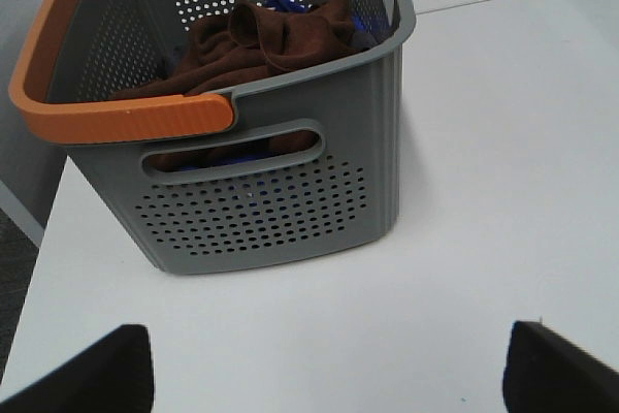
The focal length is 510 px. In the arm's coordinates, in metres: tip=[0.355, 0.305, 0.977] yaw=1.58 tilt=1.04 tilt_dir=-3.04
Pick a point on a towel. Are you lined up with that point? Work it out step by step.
Towel: at (274, 46)
Going straight down, the gripper lands: below the image
Error right in the image ≈ -0.063 m
Error up in the image ≈ 0.342 m
Image right, in the arm's axes = (cos(yaw), sin(yaw)) = (cos(1.58), sin(1.58)) = (-0.009, 1.000)
Image up, in the arm's axes = (-sin(yaw), cos(yaw)) = (-1.000, -0.009)
Move = error right × image right + error up × image up = -0.063 × (-0.009, 1.000) + 0.342 × (-1.000, -0.009) = (-0.341, -0.066) m
Target = tip + move = (0.355, 0.305) + (-0.341, -0.066) = (0.014, 0.239) m
Distance to move = √((-0.341)² + (-0.066)²) = 0.347 m
Lined up (within 0.02 m)? 0.347 ≥ 0.02, so no
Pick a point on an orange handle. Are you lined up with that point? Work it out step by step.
Orange handle: at (115, 108)
Going straight down, the gripper lands: below the image
Error right in the image ≈ -0.132 m
Error up in the image ≈ 0.185 m
Image right, in the arm's axes = (cos(yaw), sin(yaw)) = (cos(1.58), sin(1.58)) = (-0.009, 1.000)
Image up, in the arm's axes = (-sin(yaw), cos(yaw)) = (-1.000, -0.009)
Move = error right × image right + error up × image up = -0.132 × (-0.009, 1.000) + 0.185 × (-1.000, -0.009) = (-0.184, -0.134) m
Target = tip + move = (0.355, 0.305) + (-0.184, -0.134) = (0.171, 0.171) m
Distance to move = √((-0.184)² + (-0.134)²) = 0.228 m
Lined up (within 0.02 m)? 0.228 ≥ 0.02, so no
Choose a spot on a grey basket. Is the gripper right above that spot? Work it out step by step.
Grey basket: at (268, 213)
Going straight down, the gripper lands: below the image
Error right in the image ≈ -0.067 m
Error up in the image ≈ 0.196 m
Image right, in the arm's axes = (cos(yaw), sin(yaw)) = (cos(1.58), sin(1.58)) = (-0.009, 1.000)
Image up, in the arm's axes = (-sin(yaw), cos(yaw)) = (-1.000, -0.009)
Move = error right × image right + error up × image up = -0.067 × (-0.009, 1.000) + 0.196 × (-1.000, -0.009) = (-0.195, -0.069) m
Target = tip + move = (0.355, 0.305) + (-0.195, -0.069) = (0.160, 0.236) m
Distance to move = √((-0.195)² + (-0.069)²) = 0.207 m
Lined up (within 0.02 m)? 0.207 ≥ 0.02, so no
